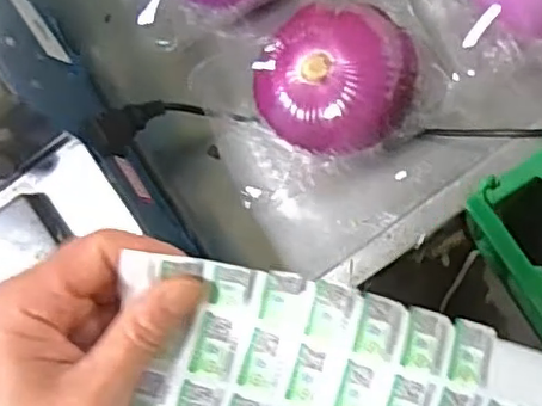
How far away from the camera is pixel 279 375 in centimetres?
28.9

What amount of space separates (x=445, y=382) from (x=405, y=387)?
0.64 inches

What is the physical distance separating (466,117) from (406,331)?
1.052ft

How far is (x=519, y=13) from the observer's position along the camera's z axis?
1.592 feet

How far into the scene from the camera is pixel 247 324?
0.957 ft

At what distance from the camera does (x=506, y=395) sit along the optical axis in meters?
0.280

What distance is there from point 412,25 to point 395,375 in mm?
312

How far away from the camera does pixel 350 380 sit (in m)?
0.284

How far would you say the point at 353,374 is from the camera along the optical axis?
28.3 centimetres

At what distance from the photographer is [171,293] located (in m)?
0.281

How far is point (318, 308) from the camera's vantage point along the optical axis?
0.282 metres

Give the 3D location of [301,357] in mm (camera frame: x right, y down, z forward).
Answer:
(13, 63, 288)

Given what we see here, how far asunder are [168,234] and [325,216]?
0.121 m

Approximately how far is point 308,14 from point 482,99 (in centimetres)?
15.1

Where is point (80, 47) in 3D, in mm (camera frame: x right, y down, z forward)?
(-159, -131, 644)

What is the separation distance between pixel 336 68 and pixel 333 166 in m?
0.089

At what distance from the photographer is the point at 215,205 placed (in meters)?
0.673

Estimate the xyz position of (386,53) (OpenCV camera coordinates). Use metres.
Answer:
(0.080, -0.102, 0.495)
